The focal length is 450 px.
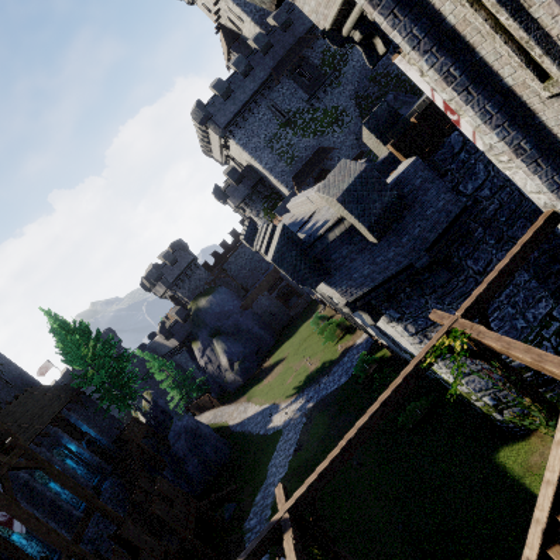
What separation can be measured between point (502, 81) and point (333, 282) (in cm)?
844

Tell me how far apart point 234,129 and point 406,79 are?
60.5 ft

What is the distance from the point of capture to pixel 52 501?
26956 millimetres

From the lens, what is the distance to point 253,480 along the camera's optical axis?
31461 millimetres

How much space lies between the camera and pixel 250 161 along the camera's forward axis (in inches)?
1916

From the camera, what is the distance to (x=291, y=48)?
149 ft

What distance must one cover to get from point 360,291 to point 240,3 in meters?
47.3

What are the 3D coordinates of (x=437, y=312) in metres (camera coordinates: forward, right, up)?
(11.65, 4.03, -0.83)

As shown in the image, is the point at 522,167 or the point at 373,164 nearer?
the point at 522,167

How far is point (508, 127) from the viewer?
865cm

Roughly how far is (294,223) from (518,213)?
19285 millimetres

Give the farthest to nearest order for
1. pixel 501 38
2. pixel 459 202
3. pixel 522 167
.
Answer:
pixel 459 202 > pixel 522 167 > pixel 501 38

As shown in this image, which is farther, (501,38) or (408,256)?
(408,256)

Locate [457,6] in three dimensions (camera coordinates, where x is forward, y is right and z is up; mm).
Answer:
(7607, 2950, 4557)

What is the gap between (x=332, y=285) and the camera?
15.7 meters

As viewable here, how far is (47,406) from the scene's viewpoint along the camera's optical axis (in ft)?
115

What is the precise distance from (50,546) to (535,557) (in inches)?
985

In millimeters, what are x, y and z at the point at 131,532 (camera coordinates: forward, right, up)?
(19158, -6371, -10823)

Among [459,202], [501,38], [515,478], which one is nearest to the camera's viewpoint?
[501,38]

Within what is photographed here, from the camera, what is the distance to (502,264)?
10.7 meters

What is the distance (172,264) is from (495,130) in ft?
172

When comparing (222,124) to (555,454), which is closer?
(555,454)

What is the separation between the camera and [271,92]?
46177 millimetres
